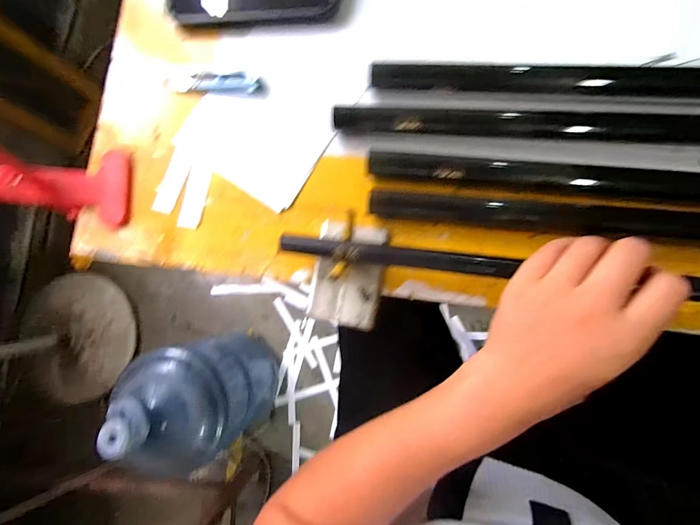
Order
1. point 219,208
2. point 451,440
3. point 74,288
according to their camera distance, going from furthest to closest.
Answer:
point 74,288
point 219,208
point 451,440

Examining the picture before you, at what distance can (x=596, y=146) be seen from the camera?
27.7 cm

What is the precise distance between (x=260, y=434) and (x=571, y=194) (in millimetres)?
992

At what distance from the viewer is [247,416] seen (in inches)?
31.68

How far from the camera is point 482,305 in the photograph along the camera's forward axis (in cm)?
27.4

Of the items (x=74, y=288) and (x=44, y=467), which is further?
(x=44, y=467)

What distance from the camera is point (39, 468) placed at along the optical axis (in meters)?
1.207

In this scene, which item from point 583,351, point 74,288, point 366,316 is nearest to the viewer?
point 583,351

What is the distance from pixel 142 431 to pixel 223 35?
0.630 m

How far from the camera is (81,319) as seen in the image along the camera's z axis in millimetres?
1047

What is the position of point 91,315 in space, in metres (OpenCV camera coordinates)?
(-0.776, 0.160, 1.048)

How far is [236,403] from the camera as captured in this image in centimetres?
74.4

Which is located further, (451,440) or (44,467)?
(44,467)

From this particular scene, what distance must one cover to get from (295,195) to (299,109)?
3.11 inches

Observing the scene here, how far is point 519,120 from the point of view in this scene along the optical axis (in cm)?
29.3

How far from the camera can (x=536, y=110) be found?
0.943 ft

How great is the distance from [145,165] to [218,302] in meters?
0.791

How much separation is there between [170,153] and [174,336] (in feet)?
2.882

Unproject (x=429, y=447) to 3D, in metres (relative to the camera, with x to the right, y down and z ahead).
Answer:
(0.055, 0.129, 0.242)

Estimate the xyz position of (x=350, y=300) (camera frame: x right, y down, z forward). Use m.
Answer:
(0.000, 0.031, 0.284)

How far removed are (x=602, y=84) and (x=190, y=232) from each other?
1.173 ft

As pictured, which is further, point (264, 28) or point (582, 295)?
point (264, 28)

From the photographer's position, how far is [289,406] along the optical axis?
39.47 inches
